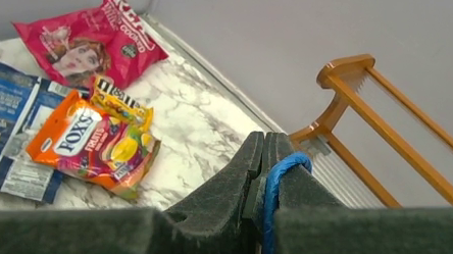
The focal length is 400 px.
1. I want a half-size crop that excludes the orange-edged packet at x=89, y=144. Which half do I discard, left or right?
Left.
2. Should someone behind the camera, looking the same way, grab the pink-red bag at x=77, y=46 with their right or left hand if they want to reach across their body?
Right.
